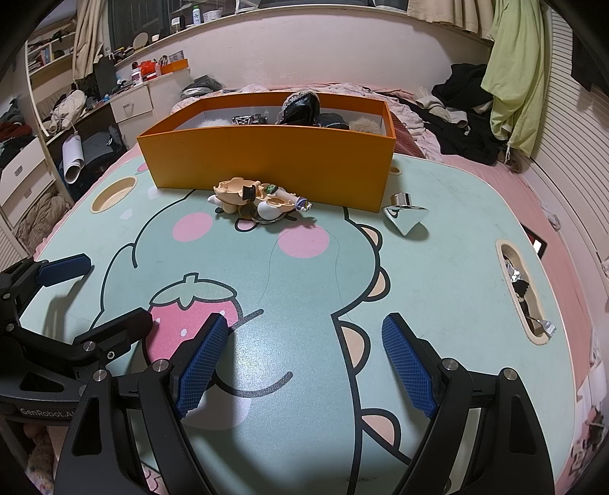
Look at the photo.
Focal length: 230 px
1. How much distance separates the camera from point (188, 296)?
Approx. 13.2 centimeters
2. How much distance separates the camera from point (253, 291)?
Approx. 13.5 centimeters
3. How much distance separates the camera from point (162, 118)?
Approx. 98.5 centimeters
